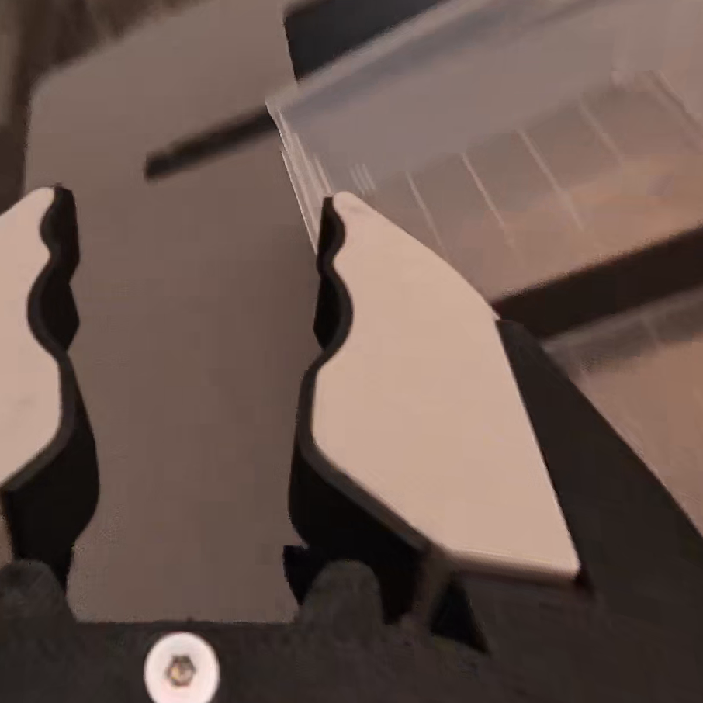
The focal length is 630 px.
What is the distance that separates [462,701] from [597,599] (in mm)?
20

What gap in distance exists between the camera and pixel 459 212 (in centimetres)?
39.0

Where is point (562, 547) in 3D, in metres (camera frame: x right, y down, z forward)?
(0.019, 0.018, 0.074)

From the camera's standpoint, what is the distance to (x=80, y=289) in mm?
453

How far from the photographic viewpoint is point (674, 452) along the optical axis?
33.2cm

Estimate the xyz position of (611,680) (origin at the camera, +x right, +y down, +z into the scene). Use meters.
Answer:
(0.020, 0.027, 0.065)

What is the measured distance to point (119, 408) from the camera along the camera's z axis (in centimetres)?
41.2

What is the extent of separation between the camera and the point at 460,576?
0.230 feet

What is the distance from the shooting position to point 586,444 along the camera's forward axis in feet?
0.277

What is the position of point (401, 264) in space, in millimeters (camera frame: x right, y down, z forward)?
(7, -15, 107)

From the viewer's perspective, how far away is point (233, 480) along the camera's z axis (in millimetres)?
378

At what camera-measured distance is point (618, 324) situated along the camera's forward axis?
13.83 inches

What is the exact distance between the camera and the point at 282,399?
384 mm
